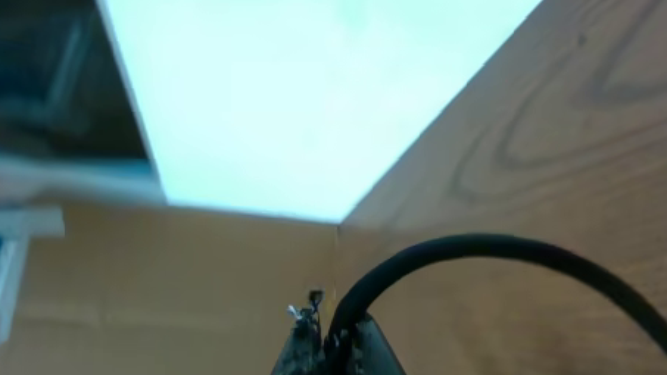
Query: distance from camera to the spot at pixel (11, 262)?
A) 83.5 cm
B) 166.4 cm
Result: A) 83.5 cm
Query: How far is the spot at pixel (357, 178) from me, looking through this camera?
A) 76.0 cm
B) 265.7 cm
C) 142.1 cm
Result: A) 76.0 cm
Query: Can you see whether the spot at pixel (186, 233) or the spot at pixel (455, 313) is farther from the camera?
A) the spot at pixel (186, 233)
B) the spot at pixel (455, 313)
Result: A) the spot at pixel (186, 233)
